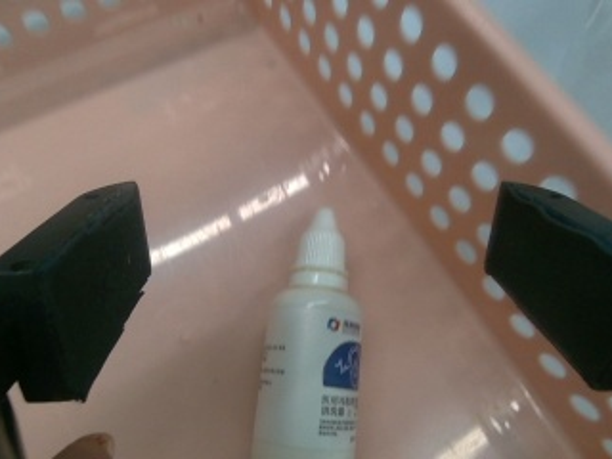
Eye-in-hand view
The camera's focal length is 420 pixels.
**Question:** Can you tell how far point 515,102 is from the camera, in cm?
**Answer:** 10.0 cm

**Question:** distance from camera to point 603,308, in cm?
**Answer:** 6.7 cm

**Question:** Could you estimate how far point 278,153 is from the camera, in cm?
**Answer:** 17.4 cm

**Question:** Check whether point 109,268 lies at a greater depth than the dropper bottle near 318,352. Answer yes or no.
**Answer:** no

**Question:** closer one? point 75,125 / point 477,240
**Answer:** point 477,240

